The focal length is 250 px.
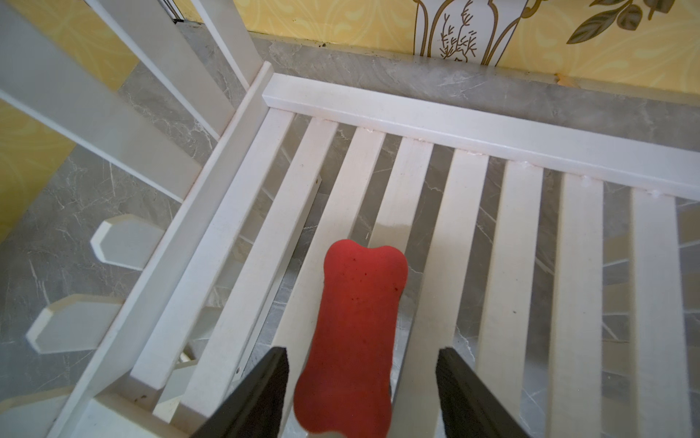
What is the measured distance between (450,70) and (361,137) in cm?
26.7

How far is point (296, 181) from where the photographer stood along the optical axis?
0.493 feet

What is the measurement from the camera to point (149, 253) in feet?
0.409

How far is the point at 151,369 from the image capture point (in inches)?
4.74

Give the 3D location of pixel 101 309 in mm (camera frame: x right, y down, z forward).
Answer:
(-115, 37, 110)

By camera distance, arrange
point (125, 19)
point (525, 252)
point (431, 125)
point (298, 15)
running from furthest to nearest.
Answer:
point (298, 15), point (431, 125), point (525, 252), point (125, 19)

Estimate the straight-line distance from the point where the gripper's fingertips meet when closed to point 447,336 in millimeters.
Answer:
47

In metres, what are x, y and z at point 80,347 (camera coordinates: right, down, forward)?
(-0.120, 0.051, 0.106)

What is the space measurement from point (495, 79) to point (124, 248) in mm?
411

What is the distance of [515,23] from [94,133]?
41.7 cm

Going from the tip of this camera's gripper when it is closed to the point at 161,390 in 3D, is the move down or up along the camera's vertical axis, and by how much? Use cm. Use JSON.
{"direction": "down", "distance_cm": 2.6}

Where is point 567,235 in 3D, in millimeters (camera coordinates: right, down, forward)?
(107, 7, 125)

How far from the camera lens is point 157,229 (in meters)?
0.126

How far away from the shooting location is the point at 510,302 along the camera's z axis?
11.8 cm

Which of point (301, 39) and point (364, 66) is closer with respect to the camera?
point (364, 66)

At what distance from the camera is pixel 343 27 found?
0.380 meters

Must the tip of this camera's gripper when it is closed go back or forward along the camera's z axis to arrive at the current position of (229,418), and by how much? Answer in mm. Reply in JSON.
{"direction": "back", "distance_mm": 34}

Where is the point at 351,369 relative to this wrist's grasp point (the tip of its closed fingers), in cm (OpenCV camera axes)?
(-0.3, 0.4, 0.1)

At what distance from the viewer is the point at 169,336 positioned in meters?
0.125

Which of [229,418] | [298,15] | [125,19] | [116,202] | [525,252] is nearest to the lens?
[229,418]

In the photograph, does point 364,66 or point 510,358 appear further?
point 364,66

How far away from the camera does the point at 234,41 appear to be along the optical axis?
5.47 inches

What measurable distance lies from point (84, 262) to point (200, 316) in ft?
0.942

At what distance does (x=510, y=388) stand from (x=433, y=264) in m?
0.057

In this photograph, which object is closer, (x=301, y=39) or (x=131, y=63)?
(x=301, y=39)

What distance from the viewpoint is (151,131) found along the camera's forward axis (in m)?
0.113

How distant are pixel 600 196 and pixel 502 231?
55 mm
